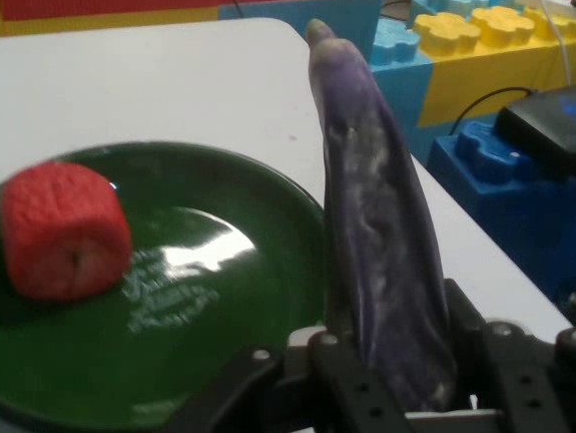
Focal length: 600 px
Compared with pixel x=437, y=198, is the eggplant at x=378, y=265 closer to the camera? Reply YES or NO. YES
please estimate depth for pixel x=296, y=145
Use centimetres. ~49 centimetres
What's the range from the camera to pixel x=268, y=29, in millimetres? ~649 millimetres
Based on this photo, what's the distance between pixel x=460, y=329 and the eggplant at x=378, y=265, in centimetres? ~3 centimetres
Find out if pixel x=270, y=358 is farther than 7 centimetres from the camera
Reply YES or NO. YES
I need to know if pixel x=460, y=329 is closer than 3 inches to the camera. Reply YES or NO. NO
